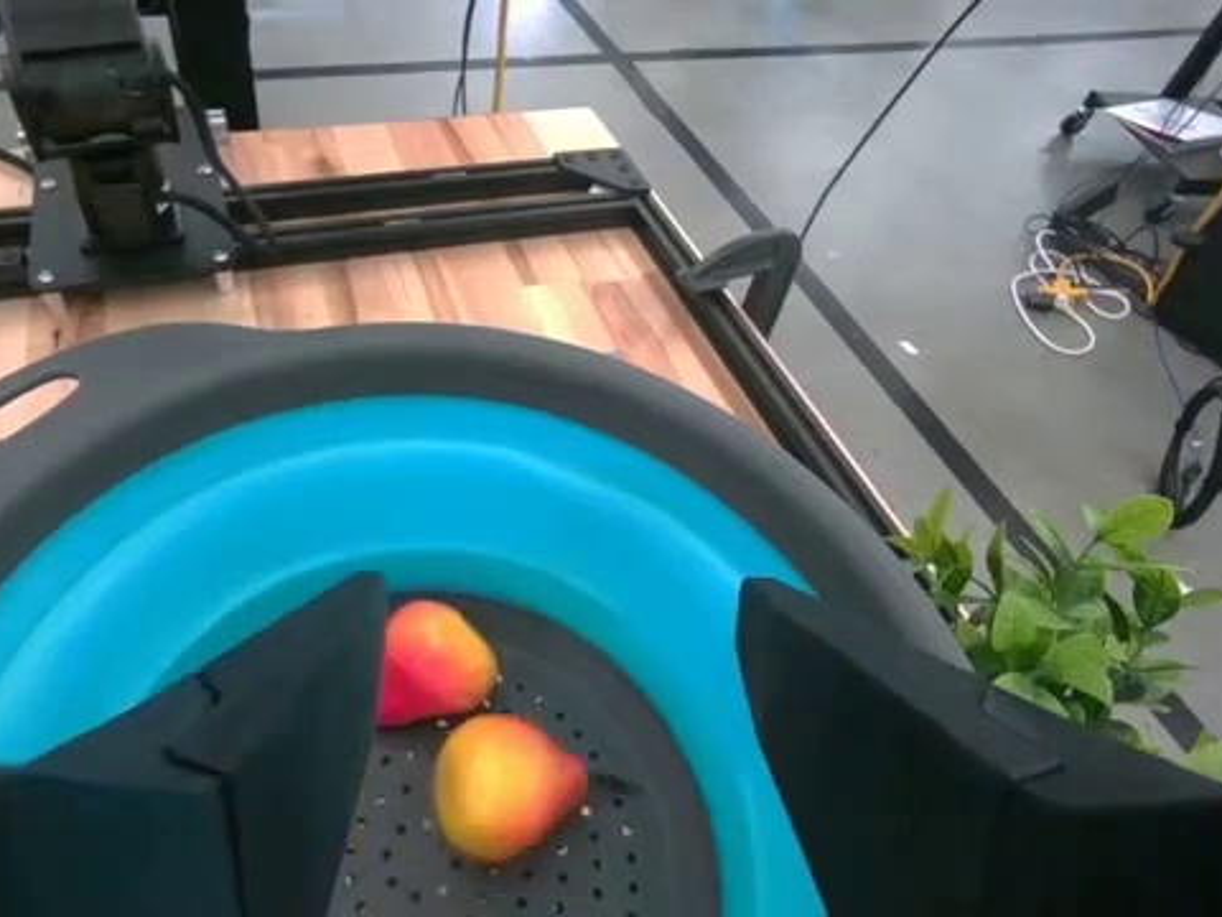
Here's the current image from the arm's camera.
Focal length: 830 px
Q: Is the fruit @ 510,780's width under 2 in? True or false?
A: True
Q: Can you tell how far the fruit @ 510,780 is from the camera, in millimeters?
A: 178
